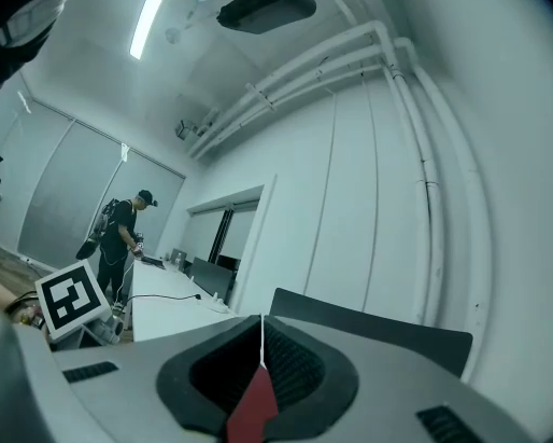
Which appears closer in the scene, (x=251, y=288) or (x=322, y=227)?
(x=322, y=227)

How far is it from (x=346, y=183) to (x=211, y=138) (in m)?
2.38

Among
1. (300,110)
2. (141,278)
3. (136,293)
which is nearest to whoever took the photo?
(136,293)

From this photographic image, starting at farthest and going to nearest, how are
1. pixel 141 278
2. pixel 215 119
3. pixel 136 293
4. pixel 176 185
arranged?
pixel 176 185 > pixel 215 119 > pixel 141 278 > pixel 136 293

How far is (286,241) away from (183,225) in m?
2.51

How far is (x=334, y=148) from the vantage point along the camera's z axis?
1088 millimetres

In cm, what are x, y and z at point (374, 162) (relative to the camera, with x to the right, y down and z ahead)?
(55.5, -34.0, 84.4)

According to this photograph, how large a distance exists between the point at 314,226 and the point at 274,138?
1.22 metres

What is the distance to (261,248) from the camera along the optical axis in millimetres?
1144

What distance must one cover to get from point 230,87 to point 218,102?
0.40 meters

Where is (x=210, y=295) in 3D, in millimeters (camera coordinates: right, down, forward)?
(-533, 598, 1173)

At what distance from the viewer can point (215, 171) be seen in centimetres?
257.0

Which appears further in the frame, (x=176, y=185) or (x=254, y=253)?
(x=176, y=185)

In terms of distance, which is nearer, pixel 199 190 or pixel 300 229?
pixel 300 229

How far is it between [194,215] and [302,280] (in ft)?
8.63

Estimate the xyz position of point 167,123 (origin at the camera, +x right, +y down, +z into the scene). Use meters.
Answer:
(-2.020, -1.926, 2.517)

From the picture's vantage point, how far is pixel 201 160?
3050 mm

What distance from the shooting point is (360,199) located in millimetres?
820

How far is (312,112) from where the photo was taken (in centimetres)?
144.2

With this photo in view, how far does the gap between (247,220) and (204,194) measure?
122.7cm

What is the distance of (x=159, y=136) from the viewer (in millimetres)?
2442

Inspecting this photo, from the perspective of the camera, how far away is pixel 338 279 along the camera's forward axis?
731 millimetres

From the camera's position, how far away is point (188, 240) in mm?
2517
